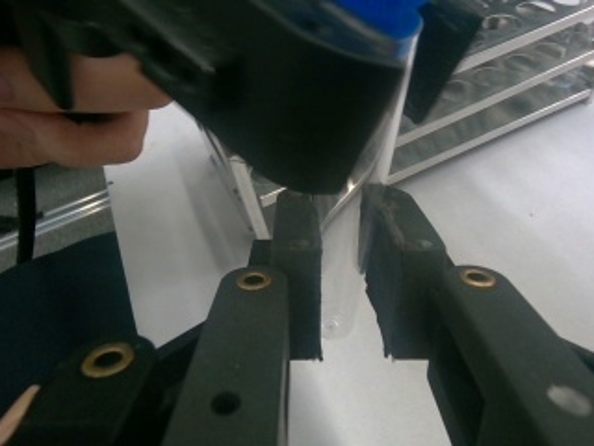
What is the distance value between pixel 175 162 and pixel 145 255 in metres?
0.08

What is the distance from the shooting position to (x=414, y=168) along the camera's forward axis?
22.6 centimetres

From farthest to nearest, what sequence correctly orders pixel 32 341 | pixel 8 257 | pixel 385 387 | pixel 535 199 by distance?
pixel 8 257
pixel 32 341
pixel 535 199
pixel 385 387

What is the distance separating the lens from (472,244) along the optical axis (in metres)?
0.21

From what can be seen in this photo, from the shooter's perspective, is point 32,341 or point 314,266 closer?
point 314,266

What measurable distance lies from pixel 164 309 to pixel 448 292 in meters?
0.17

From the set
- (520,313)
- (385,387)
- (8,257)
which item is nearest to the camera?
(520,313)

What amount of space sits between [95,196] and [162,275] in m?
1.17

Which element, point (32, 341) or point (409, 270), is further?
point (32, 341)

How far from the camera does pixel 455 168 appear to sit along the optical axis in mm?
242

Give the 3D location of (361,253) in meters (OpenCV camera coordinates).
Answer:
(0.015, 0.007, 0.092)

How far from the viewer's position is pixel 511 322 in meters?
0.06

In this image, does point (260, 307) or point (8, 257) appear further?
point (8, 257)

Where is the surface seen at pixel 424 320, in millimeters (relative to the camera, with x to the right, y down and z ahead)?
(25, 19, 79)

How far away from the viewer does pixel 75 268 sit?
0.926 ft

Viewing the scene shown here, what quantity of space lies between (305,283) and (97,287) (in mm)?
231

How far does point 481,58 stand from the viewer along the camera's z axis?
7.55 inches

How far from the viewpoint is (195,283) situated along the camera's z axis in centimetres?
21.8

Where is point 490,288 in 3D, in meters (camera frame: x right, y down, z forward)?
(0.034, 0.011, 0.069)

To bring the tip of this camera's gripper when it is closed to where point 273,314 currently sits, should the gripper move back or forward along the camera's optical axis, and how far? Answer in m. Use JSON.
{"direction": "back", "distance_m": 0.048}

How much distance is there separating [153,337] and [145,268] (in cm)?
4.4

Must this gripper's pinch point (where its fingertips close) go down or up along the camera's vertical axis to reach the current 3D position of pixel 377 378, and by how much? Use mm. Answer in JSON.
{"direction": "down", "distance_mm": 60}

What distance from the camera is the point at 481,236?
8.20 inches

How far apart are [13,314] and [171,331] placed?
0.13 meters

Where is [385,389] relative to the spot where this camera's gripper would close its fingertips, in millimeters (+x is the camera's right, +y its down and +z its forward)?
(24, 64, 57)

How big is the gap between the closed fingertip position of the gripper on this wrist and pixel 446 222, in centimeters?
12.7

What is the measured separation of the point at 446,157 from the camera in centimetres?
23.2
